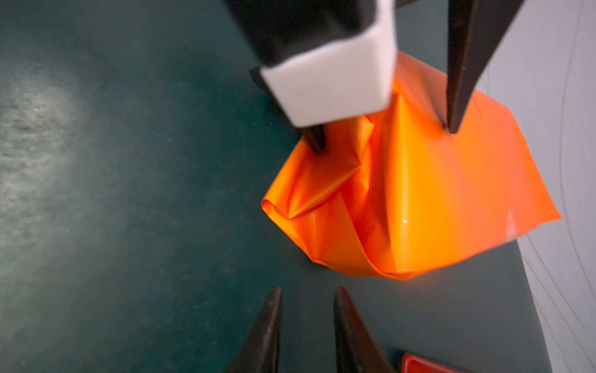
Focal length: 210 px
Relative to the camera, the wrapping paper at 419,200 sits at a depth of 11.1 centimeters.
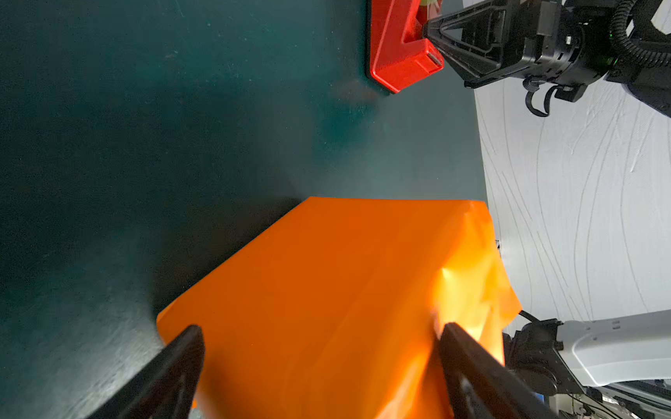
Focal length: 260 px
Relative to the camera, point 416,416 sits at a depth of 8.3 centimeters.
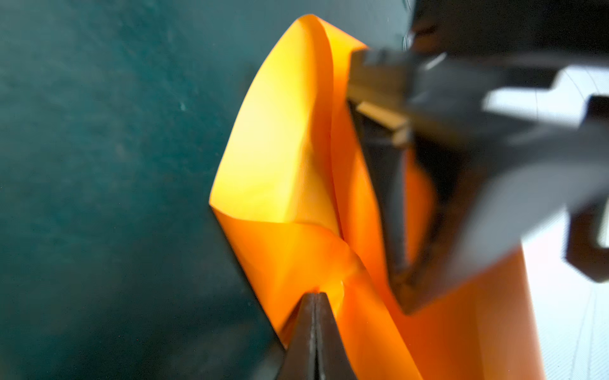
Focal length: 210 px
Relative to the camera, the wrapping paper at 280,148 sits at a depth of 9.8 centimeters.
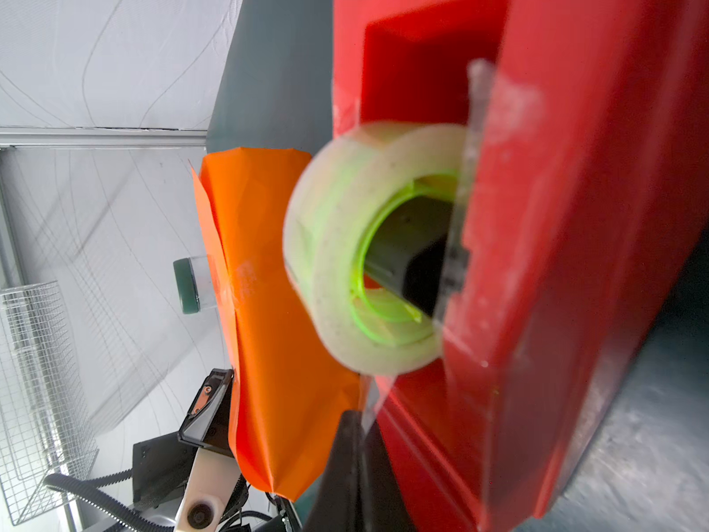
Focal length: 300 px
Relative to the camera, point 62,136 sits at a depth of 60.0 centimeters.
